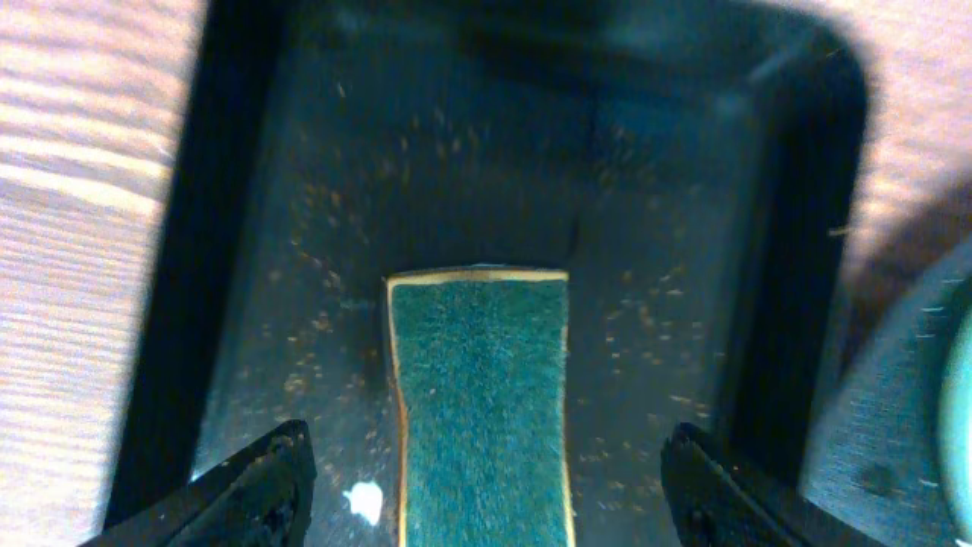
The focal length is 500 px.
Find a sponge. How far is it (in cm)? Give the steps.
Pixel: (479, 380)
Edge pixels: (397, 409), (564, 404)
Span in pixels = √((564 - 397)² + (409 - 404)²) = 167 px
Physical span ≈ 4.8 cm
Depth = focal length × physical span / span in pixels = 500 × 4.8 / 167 = 14.4 cm
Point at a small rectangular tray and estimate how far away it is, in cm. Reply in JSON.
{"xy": [684, 198], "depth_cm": 17.4}
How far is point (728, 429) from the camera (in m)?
0.173
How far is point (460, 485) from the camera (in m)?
0.141
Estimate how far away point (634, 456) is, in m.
0.171
